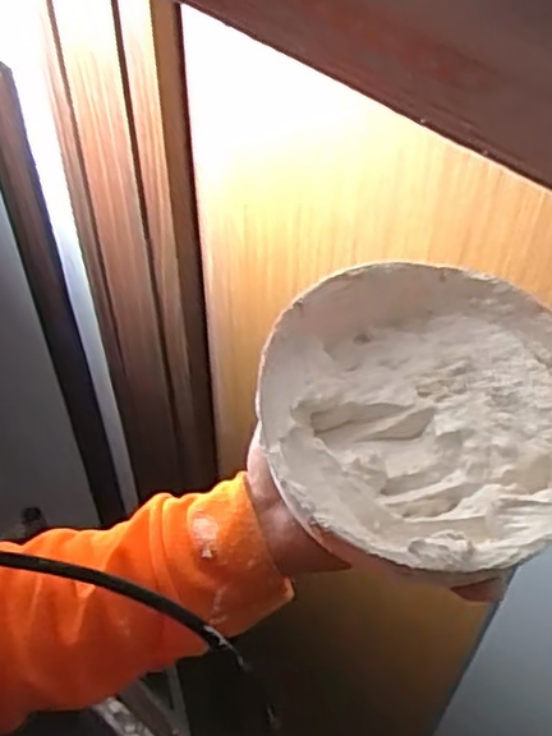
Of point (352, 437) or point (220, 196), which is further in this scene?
point (220, 196)

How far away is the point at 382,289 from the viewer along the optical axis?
0.451 meters

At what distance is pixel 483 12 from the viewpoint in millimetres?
207

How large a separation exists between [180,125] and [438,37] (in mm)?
710

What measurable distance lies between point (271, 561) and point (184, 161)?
0.619 meters

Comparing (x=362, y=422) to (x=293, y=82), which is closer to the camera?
(x=362, y=422)

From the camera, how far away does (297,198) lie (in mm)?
901

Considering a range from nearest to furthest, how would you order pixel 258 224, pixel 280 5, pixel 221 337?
pixel 280 5 → pixel 258 224 → pixel 221 337

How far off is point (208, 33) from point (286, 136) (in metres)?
0.137

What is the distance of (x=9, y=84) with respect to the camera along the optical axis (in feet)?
3.434

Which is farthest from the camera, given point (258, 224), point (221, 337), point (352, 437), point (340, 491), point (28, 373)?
point (28, 373)

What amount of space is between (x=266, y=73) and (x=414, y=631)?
992 millimetres

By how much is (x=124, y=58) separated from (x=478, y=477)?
2.040 feet

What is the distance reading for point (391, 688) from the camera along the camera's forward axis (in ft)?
4.912

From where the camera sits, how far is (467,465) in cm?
40.6

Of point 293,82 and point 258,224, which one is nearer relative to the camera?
point 293,82

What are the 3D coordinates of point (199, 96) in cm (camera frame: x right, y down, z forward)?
(-7.6, -27.2, 85.1)

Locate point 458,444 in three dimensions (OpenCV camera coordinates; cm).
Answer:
(9.3, 3.9, 41.2)

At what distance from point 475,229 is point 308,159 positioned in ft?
0.799

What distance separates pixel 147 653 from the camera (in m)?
0.420

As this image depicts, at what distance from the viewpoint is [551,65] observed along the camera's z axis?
20.1 centimetres

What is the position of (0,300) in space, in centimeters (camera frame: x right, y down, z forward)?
(-44.0, -10.6, 134.5)

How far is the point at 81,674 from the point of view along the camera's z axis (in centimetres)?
42.0
